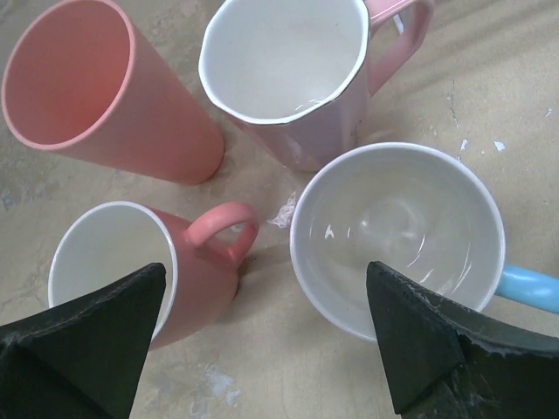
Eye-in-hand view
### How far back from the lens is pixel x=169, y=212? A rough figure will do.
29 cm

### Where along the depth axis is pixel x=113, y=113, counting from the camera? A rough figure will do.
16 cm

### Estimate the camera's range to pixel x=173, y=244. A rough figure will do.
17 cm

